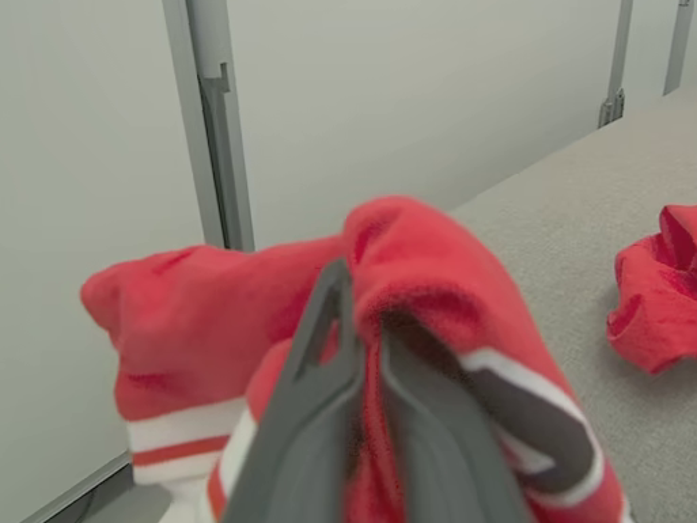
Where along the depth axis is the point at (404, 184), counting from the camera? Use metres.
1.07 metres
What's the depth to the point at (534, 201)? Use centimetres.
72 centimetres
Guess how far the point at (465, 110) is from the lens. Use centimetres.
113 centimetres
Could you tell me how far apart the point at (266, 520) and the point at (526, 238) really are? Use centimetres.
61 centimetres
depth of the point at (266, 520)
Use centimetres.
6 centimetres
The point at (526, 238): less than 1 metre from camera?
Yes
